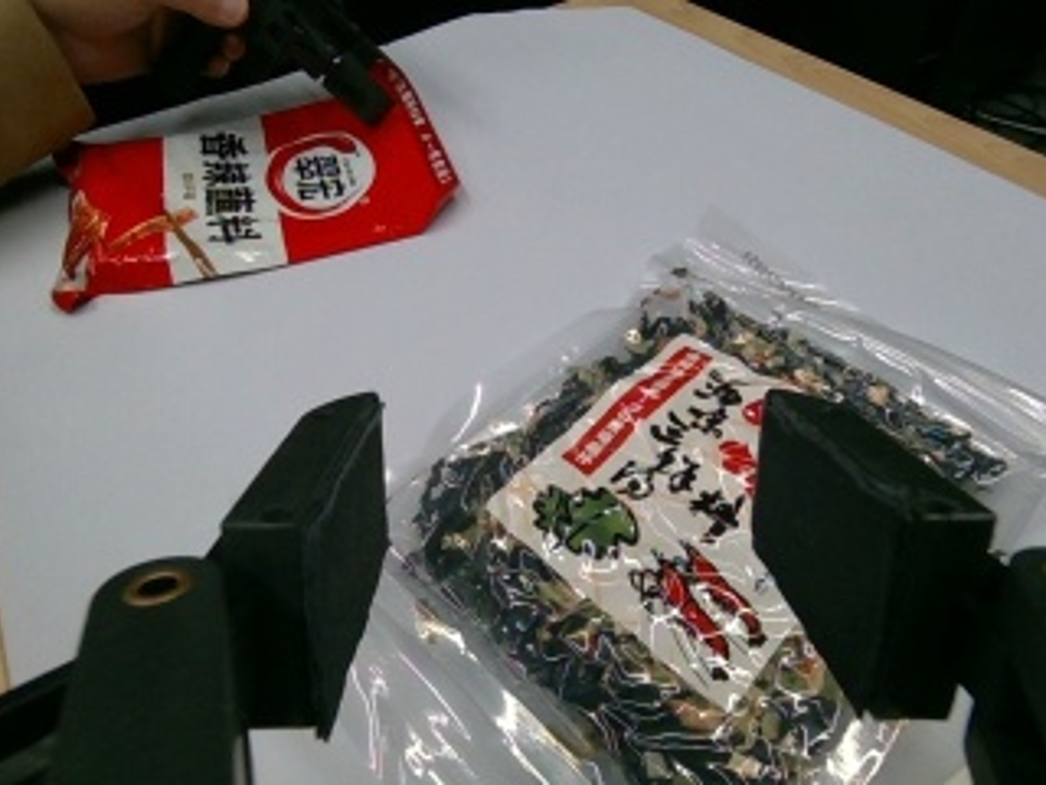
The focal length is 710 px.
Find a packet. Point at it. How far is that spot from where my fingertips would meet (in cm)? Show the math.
Where the fingertips would meet: pixel (568, 434), depth ≈ 11.2 cm
Packet: pixel (295, 188), depth ≈ 41.1 cm
Forward = object depth − fingertip depth = 41.1 − 11.2 = 29.9 cm
Right of the fingertips ≈ -13.4 cm
Down from the fingertips ≈ -12.5 cm
Distance = √(forward² + right² + down²) = √(29.9² + (-13.4)² + (-12.5)²) = 35.1 cm
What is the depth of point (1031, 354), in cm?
29.9
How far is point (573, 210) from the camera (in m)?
0.386
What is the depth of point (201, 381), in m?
0.316
